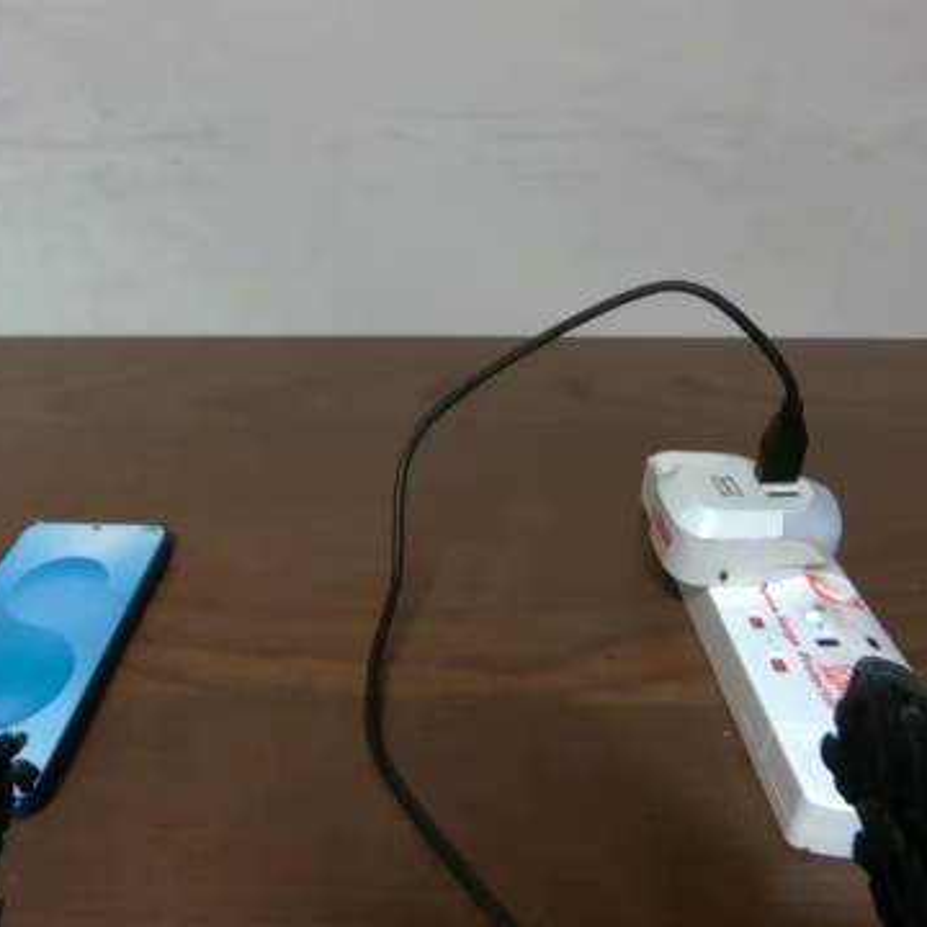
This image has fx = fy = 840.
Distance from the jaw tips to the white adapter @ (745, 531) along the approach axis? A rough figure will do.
21 cm
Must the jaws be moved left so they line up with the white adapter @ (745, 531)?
no
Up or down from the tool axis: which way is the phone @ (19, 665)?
down
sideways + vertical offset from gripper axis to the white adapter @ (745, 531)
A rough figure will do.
right: 14 cm, down: 9 cm
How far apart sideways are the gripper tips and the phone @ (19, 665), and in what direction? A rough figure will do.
left: 14 cm
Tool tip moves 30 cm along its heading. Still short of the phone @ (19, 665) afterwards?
no
